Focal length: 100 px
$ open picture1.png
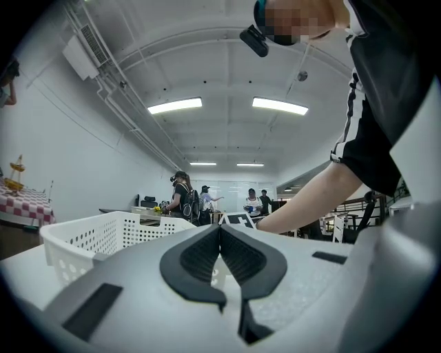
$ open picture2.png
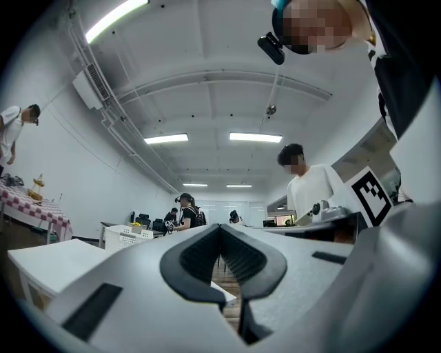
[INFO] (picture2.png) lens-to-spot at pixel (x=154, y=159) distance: 3.92 m
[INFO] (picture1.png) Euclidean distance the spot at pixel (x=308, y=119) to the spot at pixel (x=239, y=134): 2.53 m
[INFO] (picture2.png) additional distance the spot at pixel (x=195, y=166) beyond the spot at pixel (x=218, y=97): 2.86 m
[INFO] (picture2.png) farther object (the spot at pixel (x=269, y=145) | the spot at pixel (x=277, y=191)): the spot at pixel (x=277, y=191)
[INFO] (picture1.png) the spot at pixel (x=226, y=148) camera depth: 4.76 m
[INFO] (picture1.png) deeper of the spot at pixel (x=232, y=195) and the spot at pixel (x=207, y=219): the spot at pixel (x=232, y=195)
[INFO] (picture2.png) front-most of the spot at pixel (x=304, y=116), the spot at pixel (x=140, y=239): the spot at pixel (x=140, y=239)
